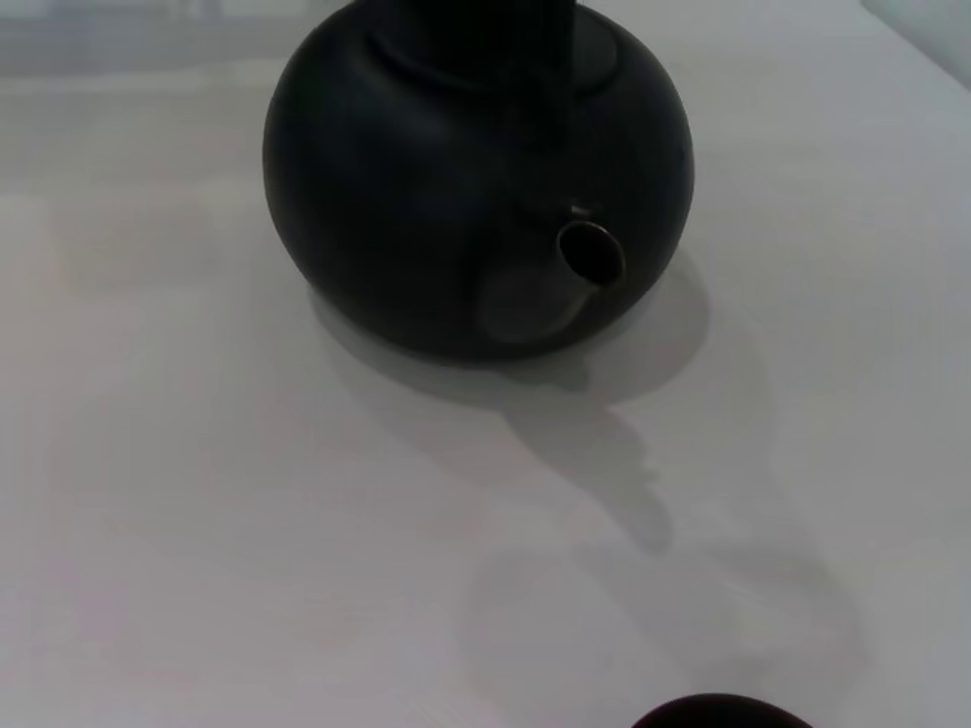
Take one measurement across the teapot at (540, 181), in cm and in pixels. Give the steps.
Physical span ≈ 12.6 cm
Endpoints: (264, 181), (692, 181)
Span in the image = 692 - 264 = 428 px
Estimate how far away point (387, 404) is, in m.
0.28
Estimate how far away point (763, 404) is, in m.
0.29
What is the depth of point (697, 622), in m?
0.23
